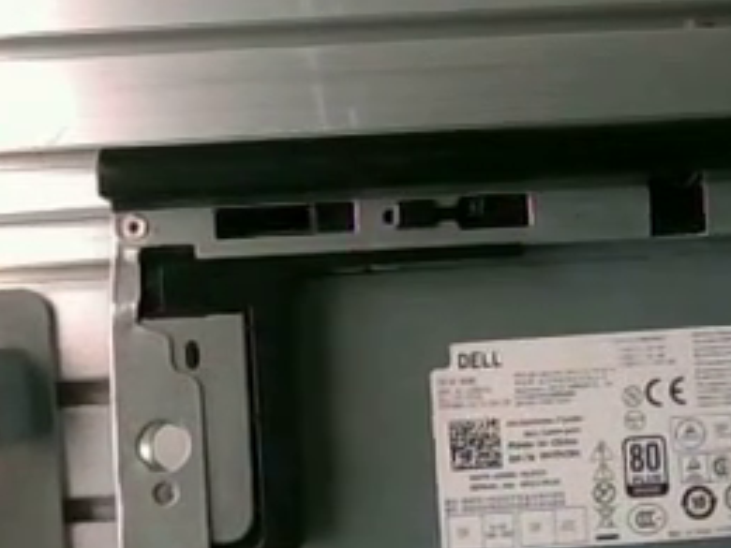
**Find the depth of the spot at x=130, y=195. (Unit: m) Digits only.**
0.211

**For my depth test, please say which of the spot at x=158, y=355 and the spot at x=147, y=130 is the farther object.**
spot at x=147, y=130

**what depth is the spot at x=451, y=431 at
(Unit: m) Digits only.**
0.222

